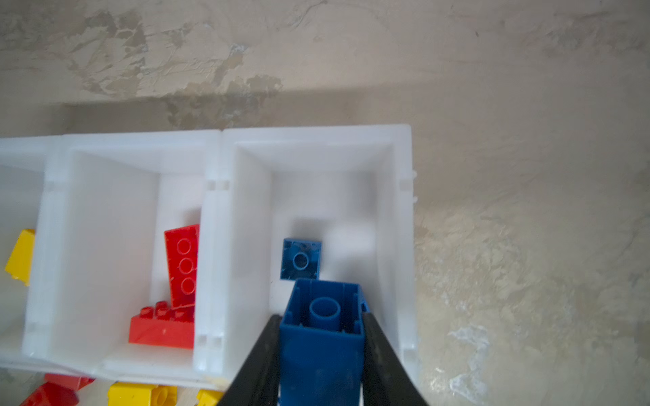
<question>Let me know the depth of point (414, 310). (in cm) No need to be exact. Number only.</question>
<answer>13</answer>
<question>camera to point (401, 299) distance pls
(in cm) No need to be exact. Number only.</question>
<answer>13</answer>
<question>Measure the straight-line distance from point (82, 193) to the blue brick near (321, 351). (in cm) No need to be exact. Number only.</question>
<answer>20</answer>
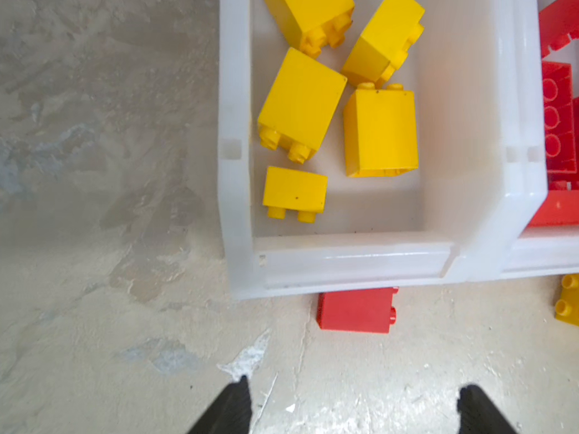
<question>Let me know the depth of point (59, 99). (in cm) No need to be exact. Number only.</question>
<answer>21</answer>
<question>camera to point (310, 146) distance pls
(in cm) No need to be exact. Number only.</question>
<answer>18</answer>
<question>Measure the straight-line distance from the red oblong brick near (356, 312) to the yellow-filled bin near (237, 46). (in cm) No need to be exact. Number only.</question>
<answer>13</answer>
